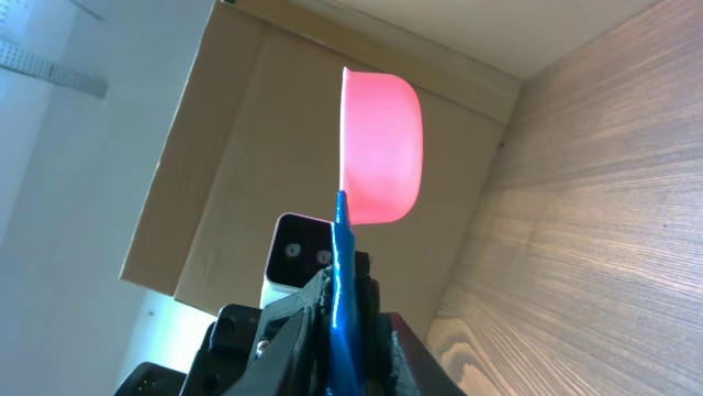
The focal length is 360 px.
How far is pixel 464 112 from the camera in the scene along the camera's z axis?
81.5 cm

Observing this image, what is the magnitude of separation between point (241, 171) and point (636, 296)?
2.392 feet

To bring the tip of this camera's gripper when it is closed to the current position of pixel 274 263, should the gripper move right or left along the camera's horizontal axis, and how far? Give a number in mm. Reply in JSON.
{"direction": "left", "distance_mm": 41}

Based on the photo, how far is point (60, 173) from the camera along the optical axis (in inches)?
80.89

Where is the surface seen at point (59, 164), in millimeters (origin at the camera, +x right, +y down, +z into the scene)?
(-1677, -191, 2053)

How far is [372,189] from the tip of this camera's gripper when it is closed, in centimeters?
5.6

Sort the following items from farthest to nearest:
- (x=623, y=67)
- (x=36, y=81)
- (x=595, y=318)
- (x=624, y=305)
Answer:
(x=36, y=81) > (x=623, y=67) > (x=595, y=318) > (x=624, y=305)

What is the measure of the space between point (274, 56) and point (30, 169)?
81.91 inches

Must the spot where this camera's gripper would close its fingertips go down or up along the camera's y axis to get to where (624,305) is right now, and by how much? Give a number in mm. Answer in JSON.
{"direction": "down", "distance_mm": 78}

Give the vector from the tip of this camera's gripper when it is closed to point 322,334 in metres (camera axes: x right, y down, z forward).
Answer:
(-0.006, -0.001, -0.007)

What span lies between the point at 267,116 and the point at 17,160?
1.964 m

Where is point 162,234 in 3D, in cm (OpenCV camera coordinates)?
(-43.2, 8.7, 82.3)

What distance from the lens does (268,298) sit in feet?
0.636

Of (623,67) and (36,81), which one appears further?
(36,81)

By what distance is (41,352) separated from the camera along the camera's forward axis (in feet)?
6.812

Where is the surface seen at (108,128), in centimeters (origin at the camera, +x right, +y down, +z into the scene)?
(-140.6, -40.5, 207.1)

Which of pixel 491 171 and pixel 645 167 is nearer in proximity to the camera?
pixel 645 167

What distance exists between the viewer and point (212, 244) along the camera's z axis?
32.53 inches

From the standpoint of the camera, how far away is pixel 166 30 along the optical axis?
2.079 meters

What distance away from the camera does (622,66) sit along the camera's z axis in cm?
51.1

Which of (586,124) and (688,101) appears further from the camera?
(586,124)

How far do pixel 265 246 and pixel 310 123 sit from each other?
30.2cm

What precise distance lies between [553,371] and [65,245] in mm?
2513

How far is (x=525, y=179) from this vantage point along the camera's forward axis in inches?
25.82

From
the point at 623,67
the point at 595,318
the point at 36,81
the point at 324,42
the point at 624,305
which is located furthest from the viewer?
the point at 36,81

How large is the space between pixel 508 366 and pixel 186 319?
2.046 metres

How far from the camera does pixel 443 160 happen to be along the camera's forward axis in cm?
81.8
